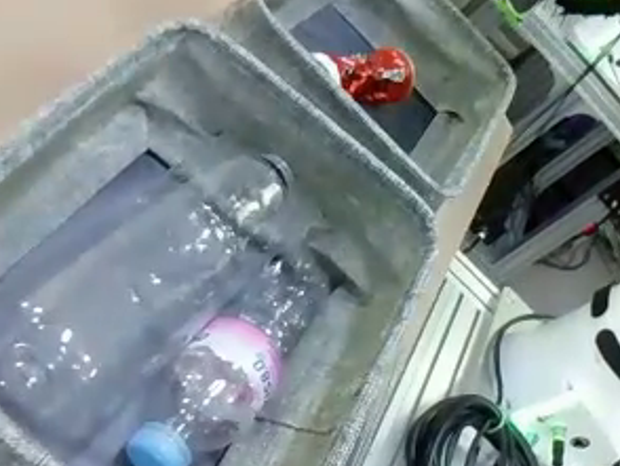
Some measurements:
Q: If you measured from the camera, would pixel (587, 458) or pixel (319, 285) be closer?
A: pixel (319, 285)
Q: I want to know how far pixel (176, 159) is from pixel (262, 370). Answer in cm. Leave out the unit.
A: 17.7
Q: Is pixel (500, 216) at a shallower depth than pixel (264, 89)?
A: no
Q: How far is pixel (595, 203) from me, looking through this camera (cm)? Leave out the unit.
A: 202.5
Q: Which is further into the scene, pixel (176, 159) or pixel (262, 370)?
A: pixel (176, 159)
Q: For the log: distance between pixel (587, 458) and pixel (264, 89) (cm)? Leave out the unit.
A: 57.7
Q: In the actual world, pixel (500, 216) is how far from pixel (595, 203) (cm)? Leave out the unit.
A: 30.4
